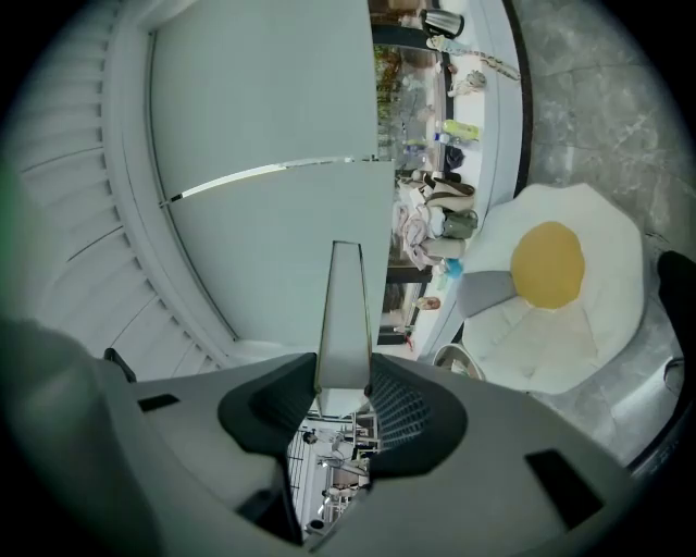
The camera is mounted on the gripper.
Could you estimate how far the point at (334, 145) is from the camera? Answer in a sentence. The z-distance from the camera to the point at (334, 145) is 34.1 cm.
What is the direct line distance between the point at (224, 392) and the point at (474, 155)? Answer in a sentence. The point at (224, 392) and the point at (474, 155) sit about 105.3 cm from each other.
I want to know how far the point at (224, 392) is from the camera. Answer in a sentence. The point at (224, 392) appears at a camera distance of 5.0 cm.
